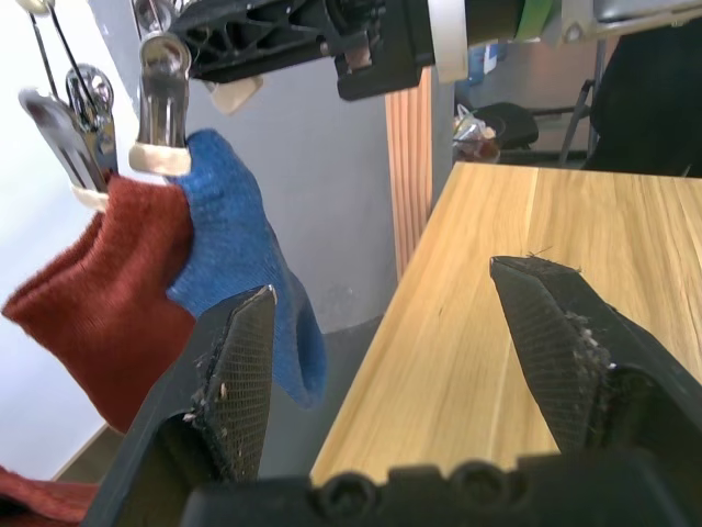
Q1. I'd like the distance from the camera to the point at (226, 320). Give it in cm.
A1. 8 centimetres

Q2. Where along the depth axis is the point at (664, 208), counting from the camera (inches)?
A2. 17 inches

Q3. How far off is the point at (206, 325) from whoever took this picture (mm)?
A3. 82 millimetres

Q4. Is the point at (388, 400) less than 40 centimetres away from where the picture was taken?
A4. Yes

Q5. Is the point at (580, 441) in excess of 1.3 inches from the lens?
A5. Yes

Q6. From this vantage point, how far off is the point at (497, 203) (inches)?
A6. 19 inches

